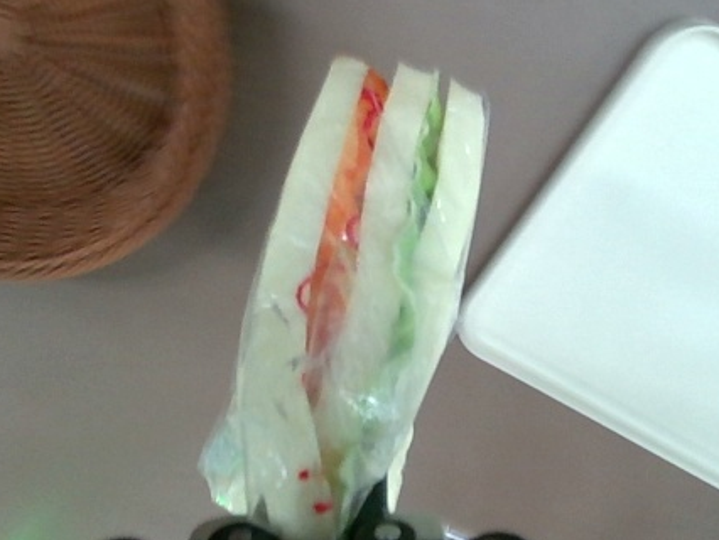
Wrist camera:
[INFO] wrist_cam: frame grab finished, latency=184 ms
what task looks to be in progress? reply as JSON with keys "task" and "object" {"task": "holding or moving an item with the gripper", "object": "wrapped sandwich"}
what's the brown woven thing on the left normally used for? holding or carrying items
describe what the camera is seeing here A gripper is holding a sandwich in clear plastic wrap above a grey-brown surface, with a brown wicker basket on the left and a white tray on the right.
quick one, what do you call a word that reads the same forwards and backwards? It's called a palindrome.
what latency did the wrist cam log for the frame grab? The logged frame grab latency was 184 ms.
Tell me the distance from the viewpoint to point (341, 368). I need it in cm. 13.4 cm
